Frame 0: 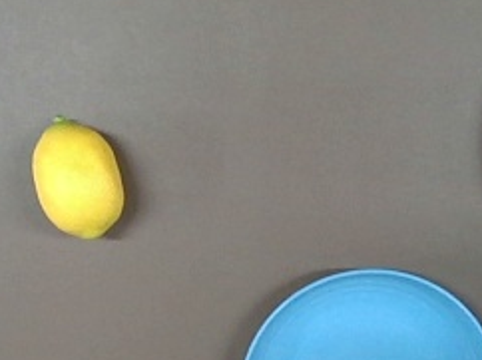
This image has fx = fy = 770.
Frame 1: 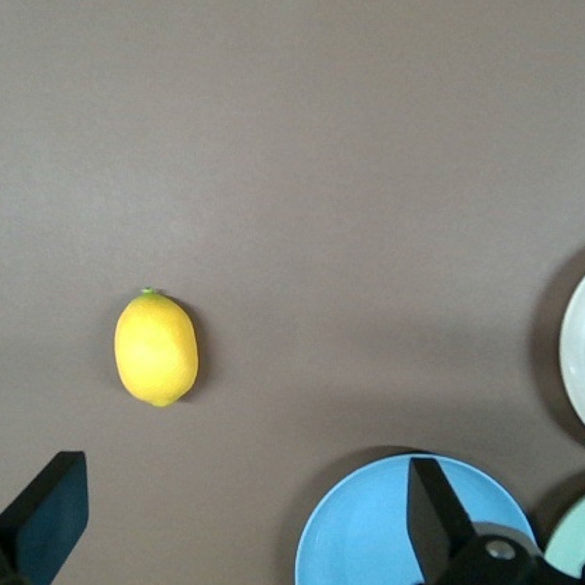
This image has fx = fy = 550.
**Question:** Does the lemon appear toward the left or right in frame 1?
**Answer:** left

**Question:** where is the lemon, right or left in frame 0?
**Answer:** left

